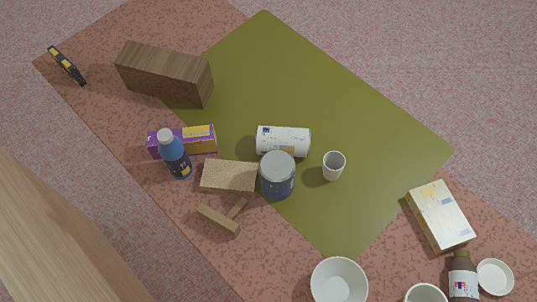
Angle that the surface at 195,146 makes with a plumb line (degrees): 0
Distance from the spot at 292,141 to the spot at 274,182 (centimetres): 12.8
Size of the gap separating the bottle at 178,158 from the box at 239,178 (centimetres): 2.9
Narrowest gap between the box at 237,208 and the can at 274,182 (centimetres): 3.8
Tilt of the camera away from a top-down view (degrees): 27
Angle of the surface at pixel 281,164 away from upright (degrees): 90
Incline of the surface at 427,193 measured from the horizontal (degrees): 0
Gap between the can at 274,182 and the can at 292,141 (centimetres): 2.5
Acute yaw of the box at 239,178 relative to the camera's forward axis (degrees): 80
